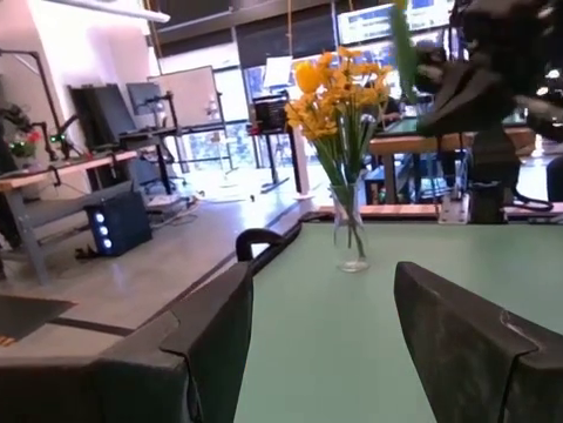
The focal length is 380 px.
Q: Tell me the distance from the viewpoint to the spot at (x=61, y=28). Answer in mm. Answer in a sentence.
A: The depth of the spot at (x=61, y=28) is 4057 mm.
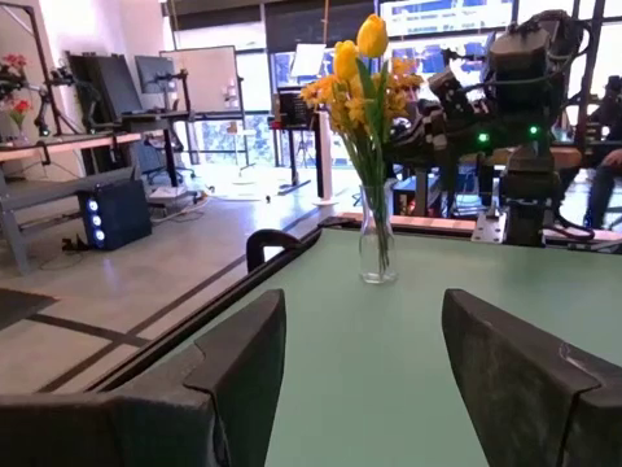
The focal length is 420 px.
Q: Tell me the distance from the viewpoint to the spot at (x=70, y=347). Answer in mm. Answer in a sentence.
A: The depth of the spot at (x=70, y=347) is 2048 mm.
